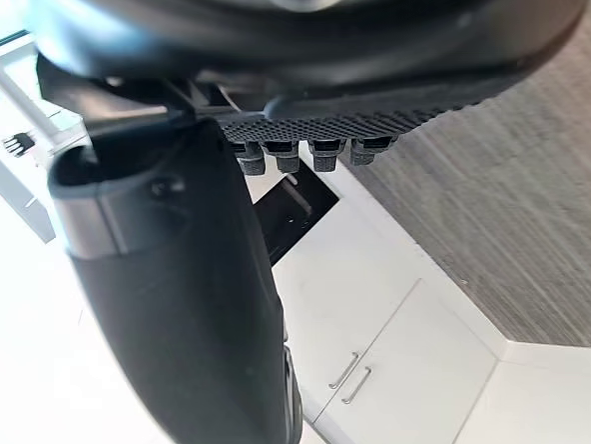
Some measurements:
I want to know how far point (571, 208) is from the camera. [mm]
I'd say 725 mm.

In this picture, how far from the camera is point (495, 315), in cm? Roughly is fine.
That's 120 cm.

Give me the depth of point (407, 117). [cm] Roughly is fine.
Maybe 8 cm.

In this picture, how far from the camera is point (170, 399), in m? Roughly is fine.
That's 0.06 m.

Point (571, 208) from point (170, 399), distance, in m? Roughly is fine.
Somewhere around 0.97 m.

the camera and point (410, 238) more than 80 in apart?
No.

